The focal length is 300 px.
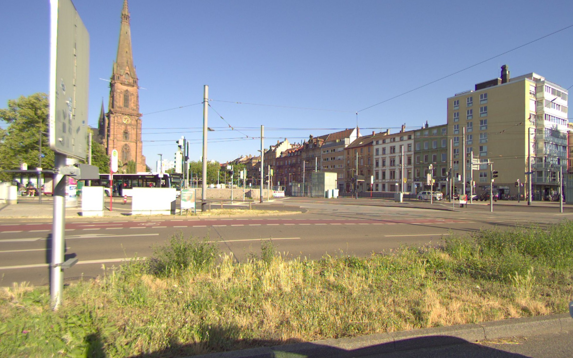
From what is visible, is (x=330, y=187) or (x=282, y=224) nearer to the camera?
(x=282, y=224)

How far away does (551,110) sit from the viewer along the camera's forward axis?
62.6 m

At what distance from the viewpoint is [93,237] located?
803 cm

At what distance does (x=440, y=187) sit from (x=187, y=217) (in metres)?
73.2

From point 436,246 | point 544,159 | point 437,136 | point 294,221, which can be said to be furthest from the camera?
point 437,136

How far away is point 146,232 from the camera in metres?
9.00

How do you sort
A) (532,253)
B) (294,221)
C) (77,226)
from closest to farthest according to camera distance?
(532,253), (77,226), (294,221)

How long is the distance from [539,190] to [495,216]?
59.6 m

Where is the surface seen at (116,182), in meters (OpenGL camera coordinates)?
(-21.04, -0.40, -37.71)

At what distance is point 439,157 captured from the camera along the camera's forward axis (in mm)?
73560

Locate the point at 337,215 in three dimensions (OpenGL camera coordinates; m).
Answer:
(2.66, -1.84, -15.83)

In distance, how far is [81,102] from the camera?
3.88 metres

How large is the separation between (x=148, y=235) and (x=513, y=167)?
231 feet

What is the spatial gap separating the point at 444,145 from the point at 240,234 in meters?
74.8

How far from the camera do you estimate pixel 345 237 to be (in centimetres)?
910

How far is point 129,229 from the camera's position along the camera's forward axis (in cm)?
967

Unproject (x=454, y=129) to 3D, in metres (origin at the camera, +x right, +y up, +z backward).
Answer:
(39.05, 11.07, -70.57)

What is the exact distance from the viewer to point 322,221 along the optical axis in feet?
42.1

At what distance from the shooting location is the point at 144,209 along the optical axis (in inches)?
583

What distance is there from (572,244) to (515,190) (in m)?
54.1

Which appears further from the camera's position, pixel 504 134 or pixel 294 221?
pixel 504 134

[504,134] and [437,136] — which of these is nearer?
[504,134]

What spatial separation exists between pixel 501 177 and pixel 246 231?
68342 millimetres
